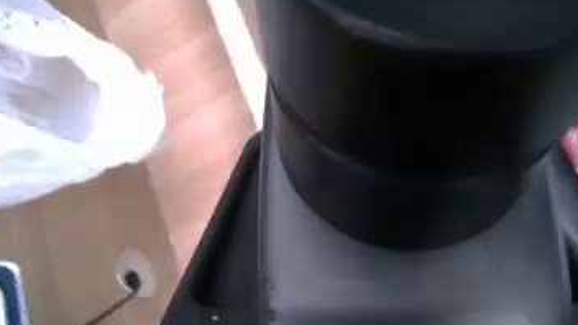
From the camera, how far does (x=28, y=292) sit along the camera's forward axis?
470mm

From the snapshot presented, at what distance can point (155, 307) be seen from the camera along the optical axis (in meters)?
0.58

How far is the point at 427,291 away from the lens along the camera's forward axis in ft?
0.21

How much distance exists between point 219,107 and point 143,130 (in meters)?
0.18

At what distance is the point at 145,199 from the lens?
660 millimetres

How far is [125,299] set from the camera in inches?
21.78

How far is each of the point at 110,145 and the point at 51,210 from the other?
0.11m

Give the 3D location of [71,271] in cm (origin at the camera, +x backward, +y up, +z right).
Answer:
(-51.7, -10.5, -20.7)

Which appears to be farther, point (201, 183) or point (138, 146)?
point (201, 183)

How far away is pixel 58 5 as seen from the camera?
672 millimetres

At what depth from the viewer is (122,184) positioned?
639mm

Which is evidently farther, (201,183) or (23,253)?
(201,183)

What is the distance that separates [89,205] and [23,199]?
0.314 ft

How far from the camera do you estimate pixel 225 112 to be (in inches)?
26.66

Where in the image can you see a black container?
[421,140]

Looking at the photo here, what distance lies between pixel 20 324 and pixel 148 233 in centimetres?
22.9

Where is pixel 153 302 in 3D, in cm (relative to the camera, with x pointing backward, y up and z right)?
(-58.6, -15.3, -14.7)
